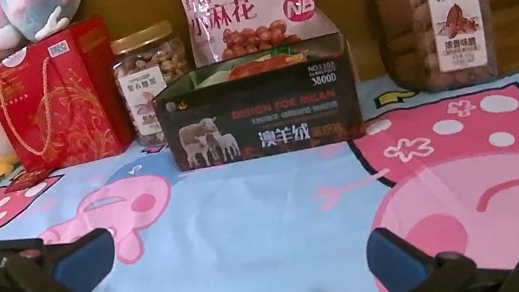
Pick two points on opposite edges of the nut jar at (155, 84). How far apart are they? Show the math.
True size ~ 8.4 cm
Edge pixels: (123, 96), (182, 75)
Apparent size = sqrt((182 - 123)**2 + (96 - 75)**2) = 63 px
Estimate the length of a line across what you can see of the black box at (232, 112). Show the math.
True size ~ 19.8 cm
Edge pixels: (162, 130), (355, 82)
Apparent size = sqrt((355 - 162)**2 + (130 - 82)**2) = 199 px
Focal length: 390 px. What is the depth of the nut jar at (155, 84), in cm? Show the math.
Depth = focal length * true size / apparent size = 390 * 8.4 / 63 = 52.0 cm
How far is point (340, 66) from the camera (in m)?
0.33
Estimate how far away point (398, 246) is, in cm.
10.5
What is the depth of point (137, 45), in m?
0.48
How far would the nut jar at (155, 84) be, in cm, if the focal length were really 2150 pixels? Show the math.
Depth = focal length * true size / apparent size = 2150 * 8.4 / 63 = 286.7 cm
